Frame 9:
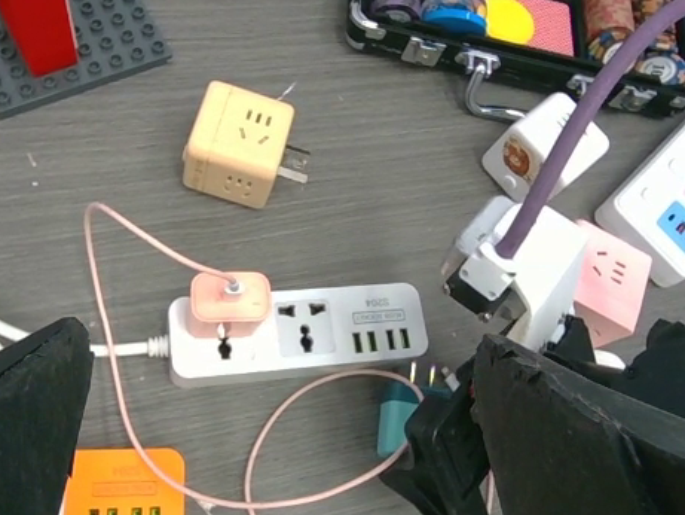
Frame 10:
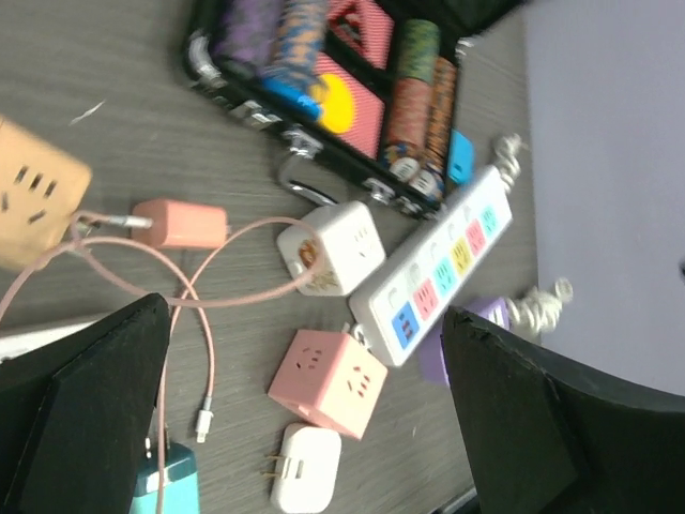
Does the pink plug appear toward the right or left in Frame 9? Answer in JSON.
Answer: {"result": "right"}
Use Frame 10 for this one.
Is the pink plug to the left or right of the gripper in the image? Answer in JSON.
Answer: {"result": "left"}
